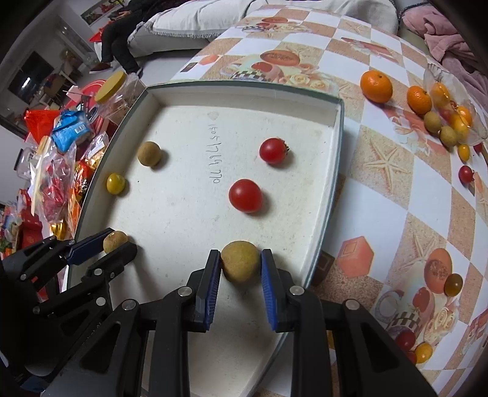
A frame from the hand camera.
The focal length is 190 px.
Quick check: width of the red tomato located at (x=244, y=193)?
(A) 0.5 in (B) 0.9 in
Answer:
(B) 0.9 in
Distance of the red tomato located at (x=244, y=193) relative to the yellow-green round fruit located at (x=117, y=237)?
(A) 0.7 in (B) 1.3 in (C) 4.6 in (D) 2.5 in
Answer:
(C) 4.6 in
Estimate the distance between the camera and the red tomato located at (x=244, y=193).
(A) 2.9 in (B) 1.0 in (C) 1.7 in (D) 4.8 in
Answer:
(D) 4.8 in
